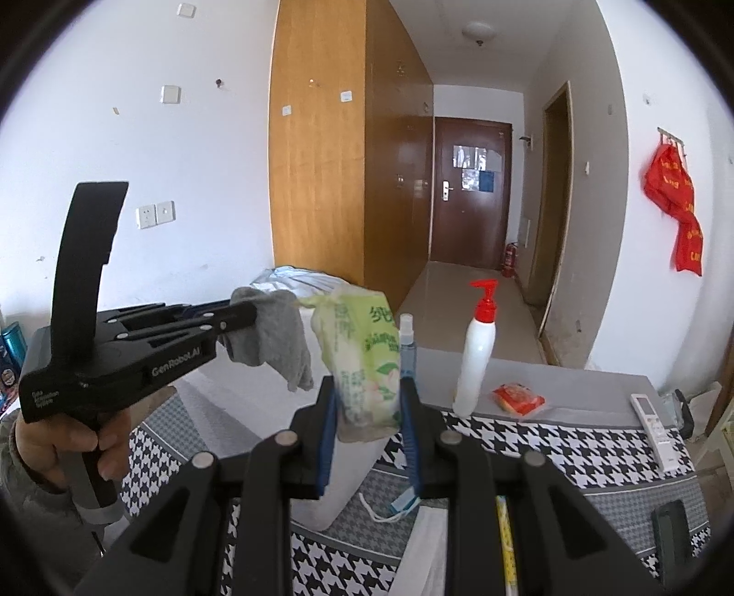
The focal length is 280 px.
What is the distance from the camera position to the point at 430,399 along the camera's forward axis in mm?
417

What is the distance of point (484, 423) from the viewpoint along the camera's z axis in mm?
363

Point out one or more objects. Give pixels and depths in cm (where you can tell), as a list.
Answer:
- white pump bottle [477,358]: 33.3 cm
- sock [280,339]: 21.2 cm
- face mask [395,502]: 24.4 cm
- remote [654,427]
- red packet [519,398]: 37.2 cm
- houndstooth cloth [551,449]

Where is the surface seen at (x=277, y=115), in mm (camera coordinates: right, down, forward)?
(-507, -1110, 1246)

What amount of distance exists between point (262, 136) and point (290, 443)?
168.1 cm

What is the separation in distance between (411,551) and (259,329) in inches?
10.13

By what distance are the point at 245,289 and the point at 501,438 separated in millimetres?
366

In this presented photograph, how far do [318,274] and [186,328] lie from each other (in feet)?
4.645

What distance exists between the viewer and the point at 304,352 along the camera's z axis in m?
0.217

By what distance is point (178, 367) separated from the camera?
0.373 feet

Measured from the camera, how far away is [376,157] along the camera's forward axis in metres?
1.378

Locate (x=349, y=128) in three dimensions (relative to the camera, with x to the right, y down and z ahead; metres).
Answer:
(-0.088, -0.909, 1.179)

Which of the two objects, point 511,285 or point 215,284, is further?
point 511,285

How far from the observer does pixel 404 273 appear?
97.79 inches

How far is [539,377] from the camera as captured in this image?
1.456 ft

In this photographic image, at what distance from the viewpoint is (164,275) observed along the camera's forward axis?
94.1cm

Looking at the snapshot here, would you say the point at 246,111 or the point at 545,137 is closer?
the point at 246,111

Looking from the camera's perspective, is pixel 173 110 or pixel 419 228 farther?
pixel 419 228
